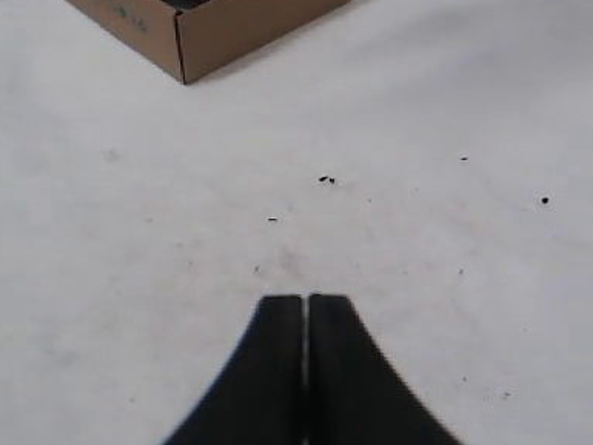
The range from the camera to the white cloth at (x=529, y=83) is 17 inches.
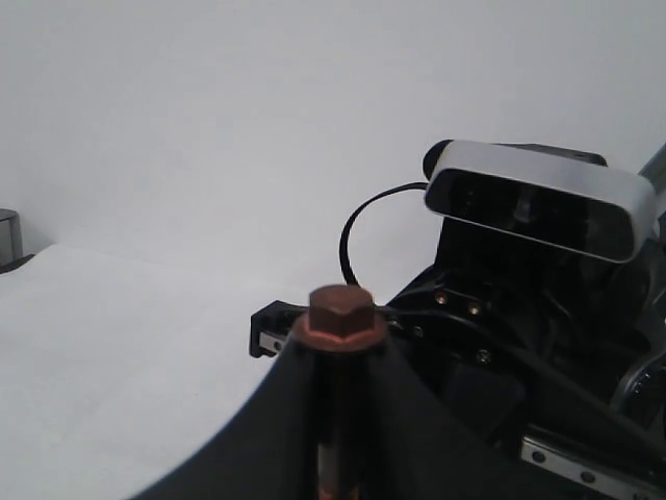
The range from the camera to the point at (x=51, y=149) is 30 inches.
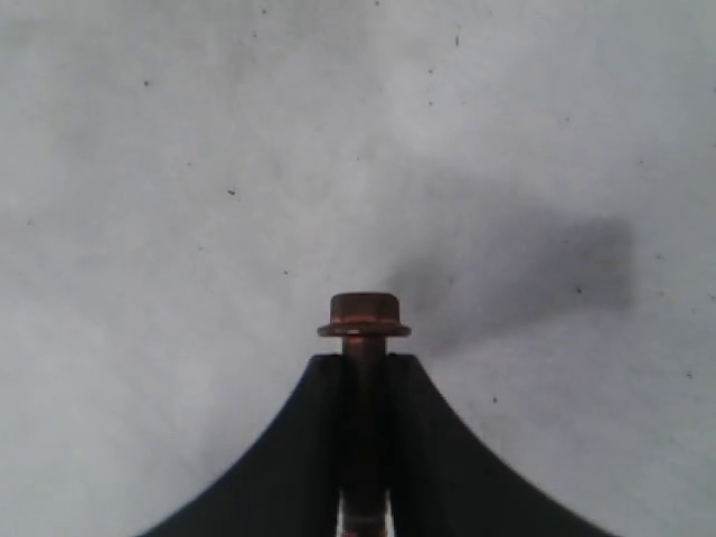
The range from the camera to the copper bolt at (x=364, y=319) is 4 inches.
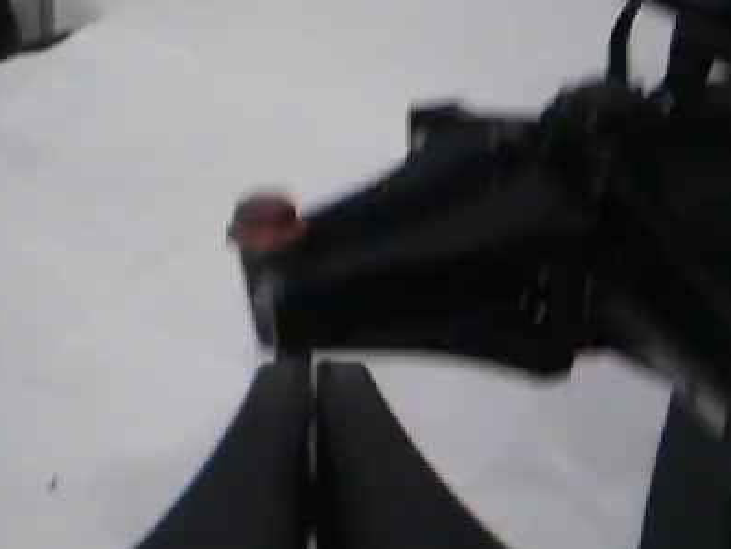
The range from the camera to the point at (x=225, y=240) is 23 inches.
